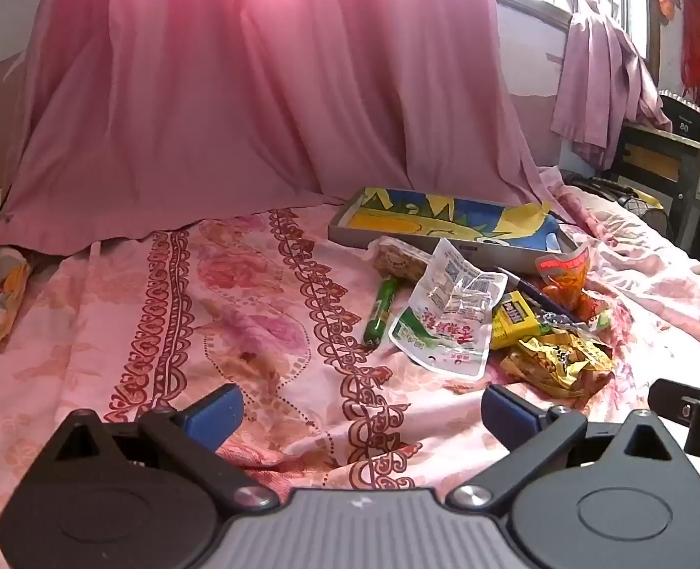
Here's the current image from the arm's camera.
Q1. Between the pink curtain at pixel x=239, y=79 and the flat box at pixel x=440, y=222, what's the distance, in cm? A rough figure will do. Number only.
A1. 47

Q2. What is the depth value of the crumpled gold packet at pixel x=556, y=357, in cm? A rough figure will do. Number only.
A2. 29

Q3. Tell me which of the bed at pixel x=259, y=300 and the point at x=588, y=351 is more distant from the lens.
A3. bed at pixel x=259, y=300

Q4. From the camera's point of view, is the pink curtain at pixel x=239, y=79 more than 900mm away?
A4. No

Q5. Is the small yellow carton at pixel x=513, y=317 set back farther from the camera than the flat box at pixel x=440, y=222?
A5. No

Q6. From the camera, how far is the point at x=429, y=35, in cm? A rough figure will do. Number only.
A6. 67

